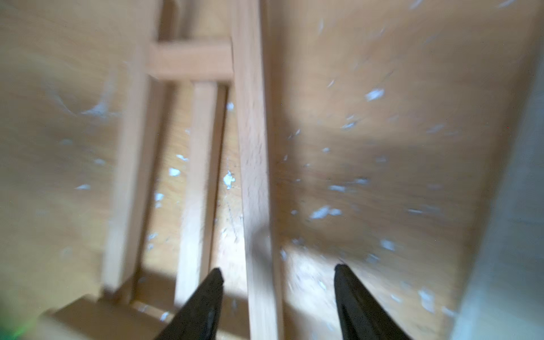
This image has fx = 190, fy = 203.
The side of the gripper that the light wooden base strip at (210, 93) is on is the left.
In the gripper's forward direction, the gap from the tips to the light wooden base strip at (210, 93) measures 3.6 inches.
